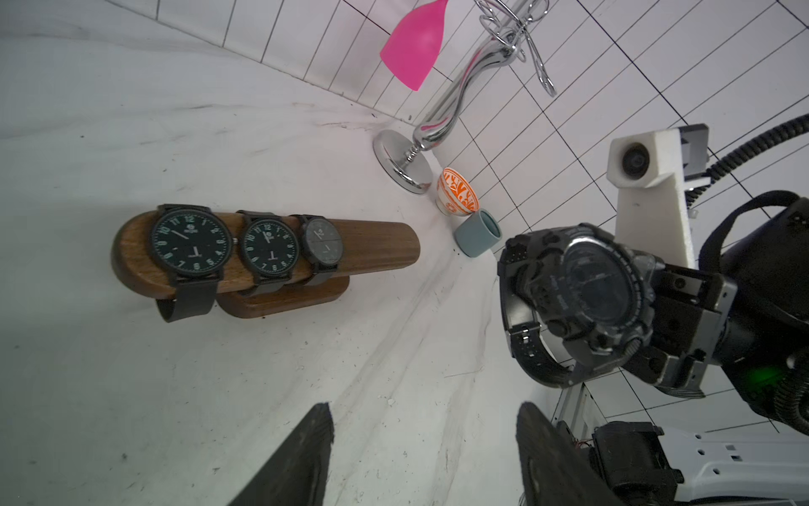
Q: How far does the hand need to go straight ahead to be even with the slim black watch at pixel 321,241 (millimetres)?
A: 147mm
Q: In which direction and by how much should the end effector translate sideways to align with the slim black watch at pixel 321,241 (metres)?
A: left 0.078m
